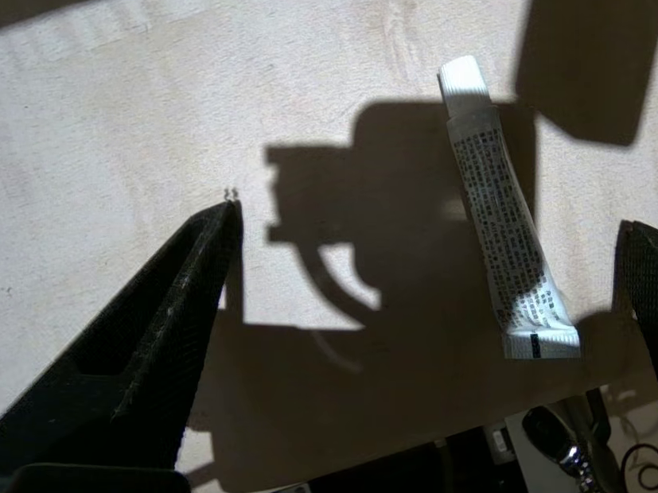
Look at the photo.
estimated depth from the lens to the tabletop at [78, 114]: 13cm.
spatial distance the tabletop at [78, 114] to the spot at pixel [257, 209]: 5cm.
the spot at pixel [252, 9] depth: 12cm.
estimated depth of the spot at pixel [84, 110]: 13cm.
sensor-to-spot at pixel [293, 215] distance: 13cm.
